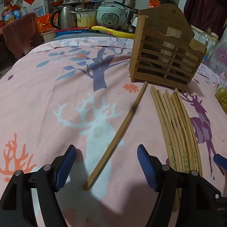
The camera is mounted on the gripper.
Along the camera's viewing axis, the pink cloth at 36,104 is 146 millimetres out.
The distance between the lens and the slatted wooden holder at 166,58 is 166 millimetres.
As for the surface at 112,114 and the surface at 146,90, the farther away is the surface at 146,90.
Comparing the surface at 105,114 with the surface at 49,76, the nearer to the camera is the surface at 105,114.
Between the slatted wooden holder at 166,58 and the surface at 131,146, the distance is 170 millimetres.
